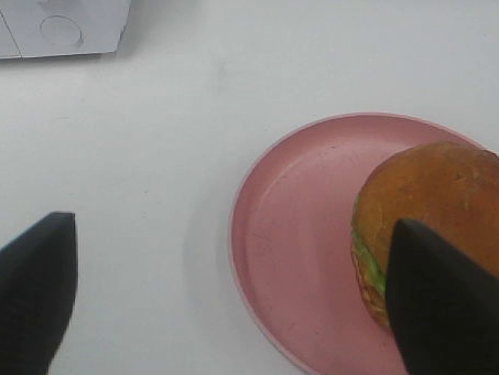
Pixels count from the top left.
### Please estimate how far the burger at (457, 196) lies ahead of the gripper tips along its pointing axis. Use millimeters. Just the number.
157

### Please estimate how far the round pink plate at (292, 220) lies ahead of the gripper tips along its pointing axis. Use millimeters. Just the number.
251

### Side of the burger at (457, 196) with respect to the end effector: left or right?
right

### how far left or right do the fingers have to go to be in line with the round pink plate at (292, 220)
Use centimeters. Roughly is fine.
right 4

